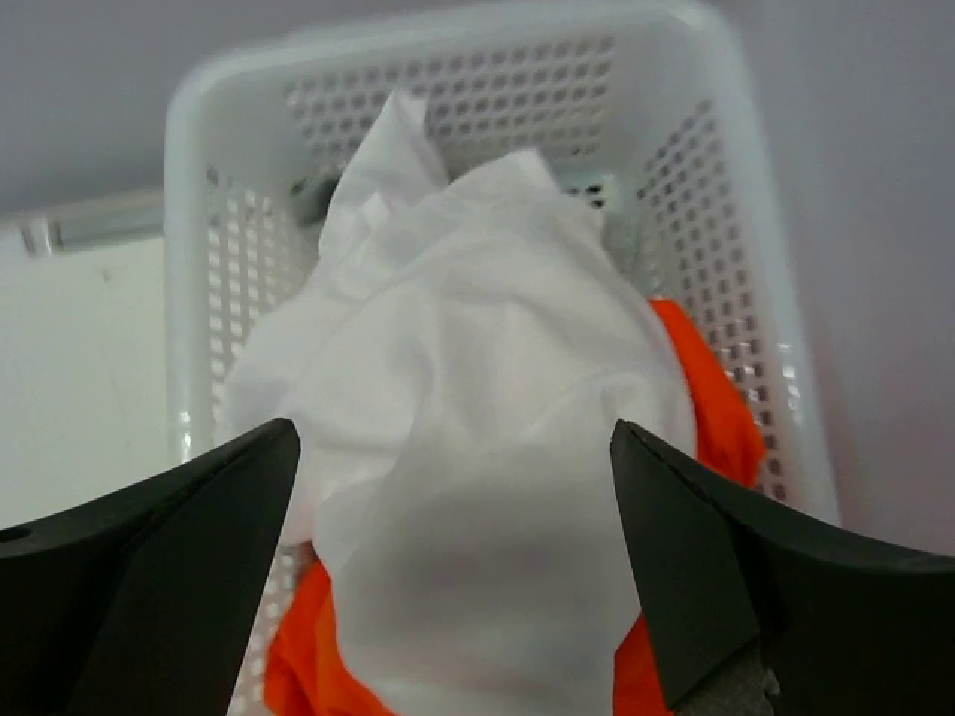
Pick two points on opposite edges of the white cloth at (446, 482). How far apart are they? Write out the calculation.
Physical size ≈ 23.5 cm
Endpoints: (360, 679), (572, 199)
Apparent size = √((572 - 360)² + (679 - 199)²) = 525 px
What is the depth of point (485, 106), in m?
0.303
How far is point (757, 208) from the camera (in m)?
0.242
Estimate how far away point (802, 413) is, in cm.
22.7
